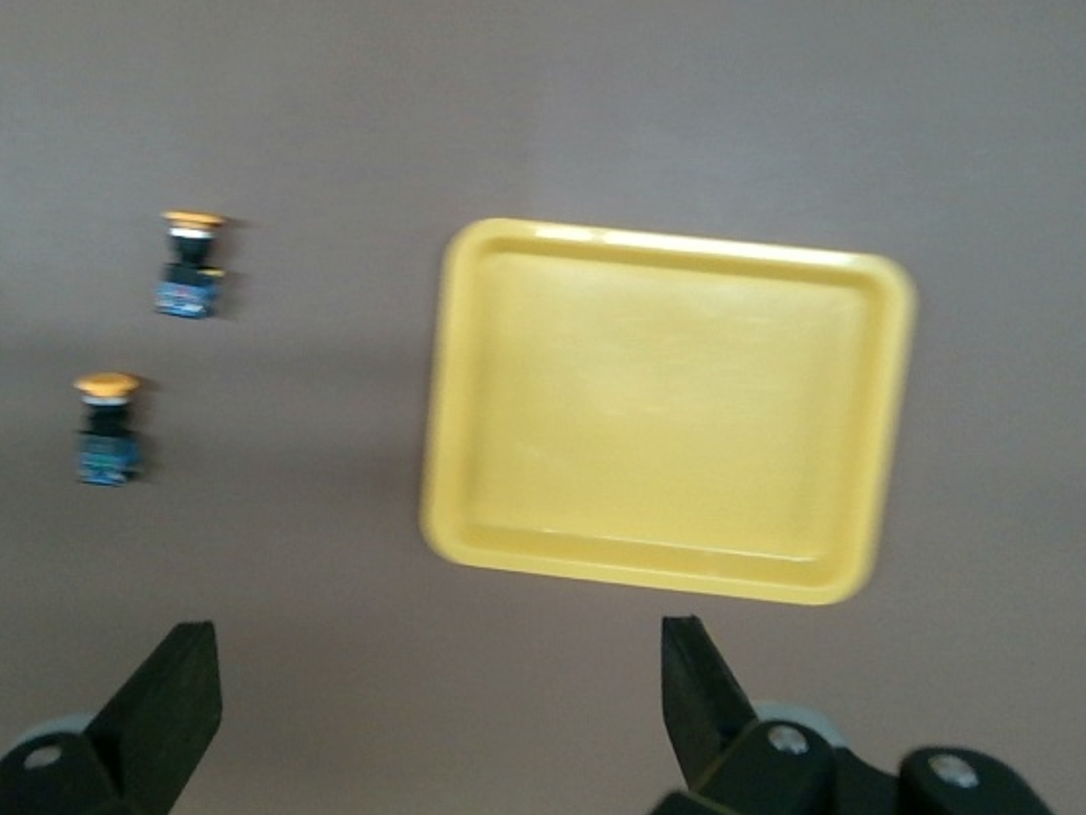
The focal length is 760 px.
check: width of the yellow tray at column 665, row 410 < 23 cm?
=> No
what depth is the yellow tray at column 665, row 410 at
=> 58.2 cm
